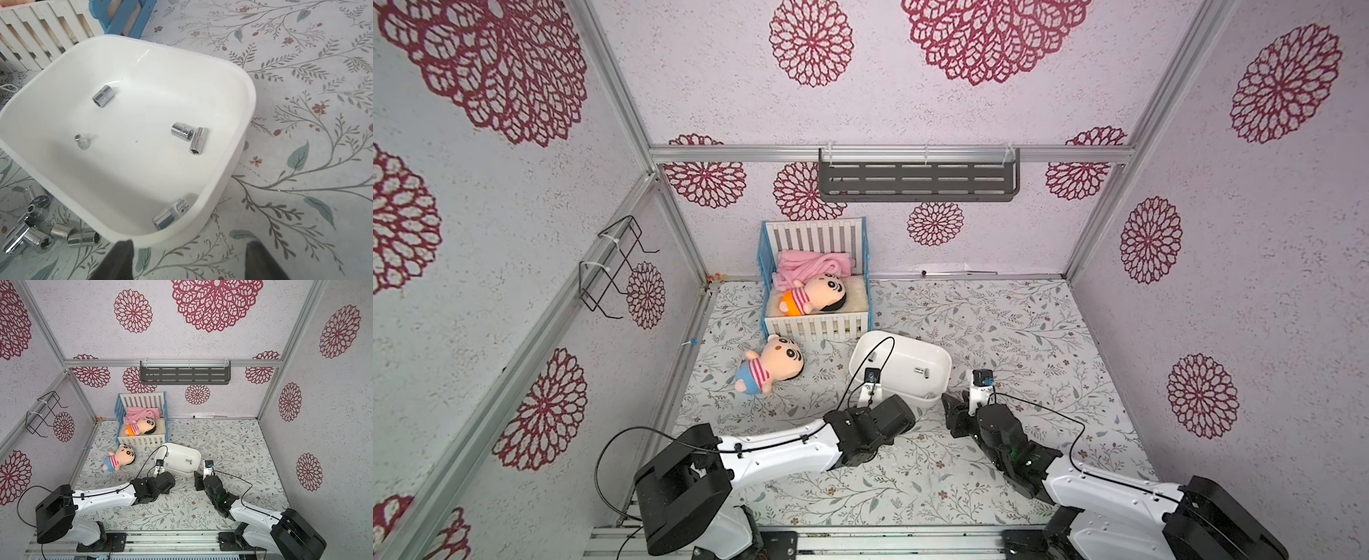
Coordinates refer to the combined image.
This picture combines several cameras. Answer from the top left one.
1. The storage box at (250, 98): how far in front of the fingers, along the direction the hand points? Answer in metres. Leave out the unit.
0.110
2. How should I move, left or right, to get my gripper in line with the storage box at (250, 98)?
right
